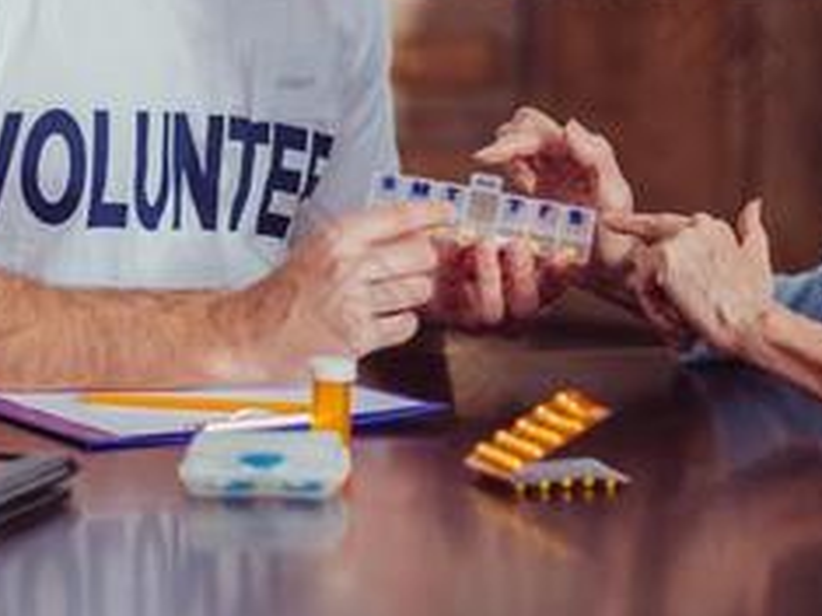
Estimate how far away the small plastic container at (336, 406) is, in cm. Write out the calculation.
Edge pixels: (349, 357), (342, 442)
Physical span: about 4.9 cm
Span in the image = sqrt((349 - 342)^2 + (442 - 357)^2) = 85 px
Focal length: about 3380 px
Distance from the camera = focal length * physical span / span in the image = 3380 * 4.9 / 85 = 194.8 cm
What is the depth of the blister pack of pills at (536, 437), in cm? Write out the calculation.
Edge pixels: (480, 480), (620, 470)
Physical span: about 8.0 cm
Span in the image = sqrt((620 - 480)^2 + (480 - 470)^2) = 140 px
Distance from the camera = focal length * physical span / span in the image = 3380 * 8.0 / 140 = 193.1 cm
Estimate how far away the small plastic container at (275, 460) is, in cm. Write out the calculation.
Edge pixels: (179, 465), (351, 464)
Physical span: about 9.4 cm
Span in the image = sqrt((351 - 179)^2 + (465 - 464)^2) = 172 px
Distance from the camera = focal length * physical span / span in the image = 3380 * 9.4 / 172 = 184.7 cm
